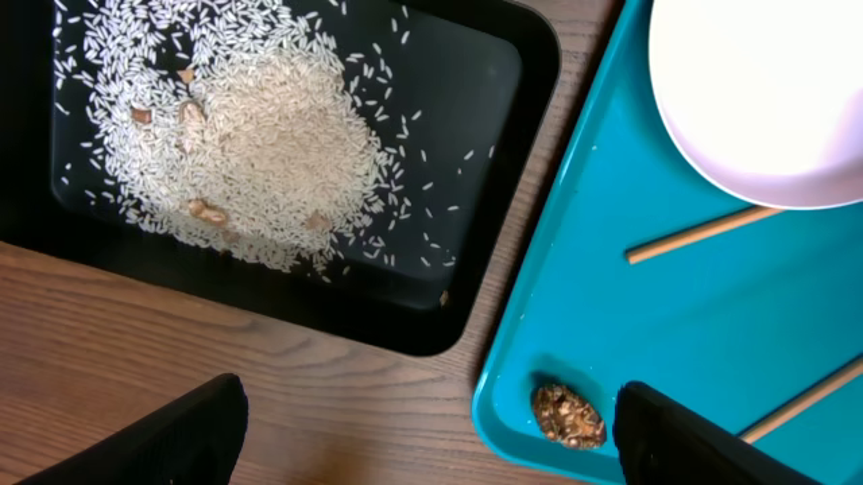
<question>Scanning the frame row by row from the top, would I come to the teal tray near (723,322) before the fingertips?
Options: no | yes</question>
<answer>yes</answer>
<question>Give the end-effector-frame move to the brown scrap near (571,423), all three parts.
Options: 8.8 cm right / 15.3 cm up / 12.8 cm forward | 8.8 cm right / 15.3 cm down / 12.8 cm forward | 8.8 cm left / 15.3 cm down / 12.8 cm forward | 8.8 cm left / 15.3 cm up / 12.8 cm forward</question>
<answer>8.8 cm right / 15.3 cm down / 12.8 cm forward</answer>
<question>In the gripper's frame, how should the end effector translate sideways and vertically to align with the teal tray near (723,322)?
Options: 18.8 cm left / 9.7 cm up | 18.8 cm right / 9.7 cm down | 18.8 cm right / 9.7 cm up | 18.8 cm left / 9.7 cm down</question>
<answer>18.8 cm right / 9.7 cm down</answer>
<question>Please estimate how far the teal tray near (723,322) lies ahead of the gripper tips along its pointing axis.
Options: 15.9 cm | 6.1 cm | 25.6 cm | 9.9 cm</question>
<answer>15.9 cm</answer>
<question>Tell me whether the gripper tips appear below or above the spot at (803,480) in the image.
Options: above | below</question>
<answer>above</answer>
